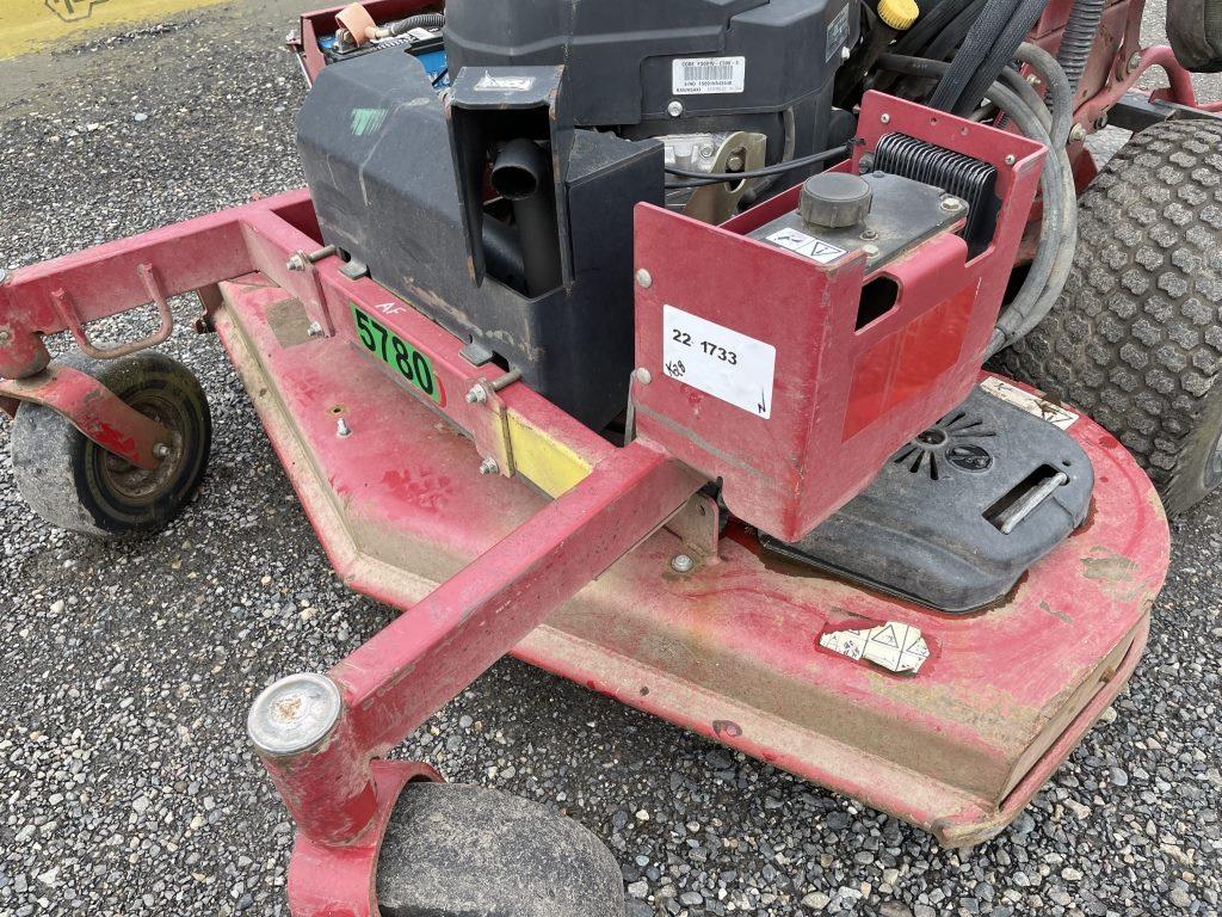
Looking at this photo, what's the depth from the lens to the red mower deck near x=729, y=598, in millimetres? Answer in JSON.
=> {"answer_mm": 1645}
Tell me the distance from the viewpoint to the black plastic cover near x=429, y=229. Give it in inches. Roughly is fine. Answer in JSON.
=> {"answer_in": 66}
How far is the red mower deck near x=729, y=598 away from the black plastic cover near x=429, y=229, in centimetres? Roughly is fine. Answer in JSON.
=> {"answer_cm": 57}
